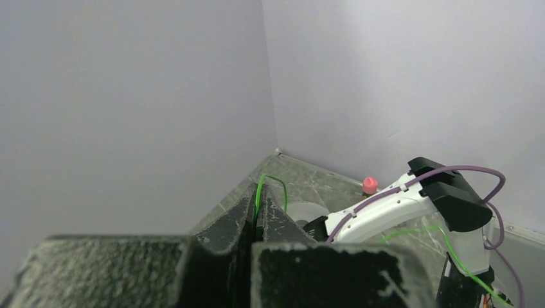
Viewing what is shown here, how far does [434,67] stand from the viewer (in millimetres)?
712

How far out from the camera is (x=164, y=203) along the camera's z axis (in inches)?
31.90

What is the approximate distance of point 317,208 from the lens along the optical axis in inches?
33.80

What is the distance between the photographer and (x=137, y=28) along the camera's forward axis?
60.9cm

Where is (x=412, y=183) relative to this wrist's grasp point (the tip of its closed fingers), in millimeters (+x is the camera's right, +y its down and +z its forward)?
(231, 28, 293)

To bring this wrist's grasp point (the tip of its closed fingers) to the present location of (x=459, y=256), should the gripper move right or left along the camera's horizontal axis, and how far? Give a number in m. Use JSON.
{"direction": "right", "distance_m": 0.371}

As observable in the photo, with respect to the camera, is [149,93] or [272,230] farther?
[149,93]

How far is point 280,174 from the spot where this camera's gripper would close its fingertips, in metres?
0.949

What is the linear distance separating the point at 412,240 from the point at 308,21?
726 mm

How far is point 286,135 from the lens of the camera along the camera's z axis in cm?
116.5

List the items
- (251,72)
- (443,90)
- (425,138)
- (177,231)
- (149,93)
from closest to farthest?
(149,93)
(443,90)
(425,138)
(177,231)
(251,72)

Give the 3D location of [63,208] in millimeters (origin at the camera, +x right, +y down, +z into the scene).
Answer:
(-450, 115, 592)

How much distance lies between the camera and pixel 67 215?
1.975ft

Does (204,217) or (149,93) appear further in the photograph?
(204,217)

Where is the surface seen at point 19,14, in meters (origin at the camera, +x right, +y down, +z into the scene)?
(-0.415, -0.233, 0.453)

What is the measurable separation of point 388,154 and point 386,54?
13.28 inches

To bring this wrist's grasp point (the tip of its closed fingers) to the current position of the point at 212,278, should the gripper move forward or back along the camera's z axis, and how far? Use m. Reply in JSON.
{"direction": "back", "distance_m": 0.102}

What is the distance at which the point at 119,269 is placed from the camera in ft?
0.106

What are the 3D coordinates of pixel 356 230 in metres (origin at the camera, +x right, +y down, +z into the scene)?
(0.145, 0.129, 0.474)

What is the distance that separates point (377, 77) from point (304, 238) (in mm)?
832

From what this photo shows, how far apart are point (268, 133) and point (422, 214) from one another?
773 mm

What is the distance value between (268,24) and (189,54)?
0.326m

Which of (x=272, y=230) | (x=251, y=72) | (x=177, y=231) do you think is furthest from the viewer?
(x=251, y=72)

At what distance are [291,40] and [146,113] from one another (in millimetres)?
514

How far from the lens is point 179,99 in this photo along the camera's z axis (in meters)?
0.754

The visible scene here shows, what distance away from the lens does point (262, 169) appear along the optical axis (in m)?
1.130
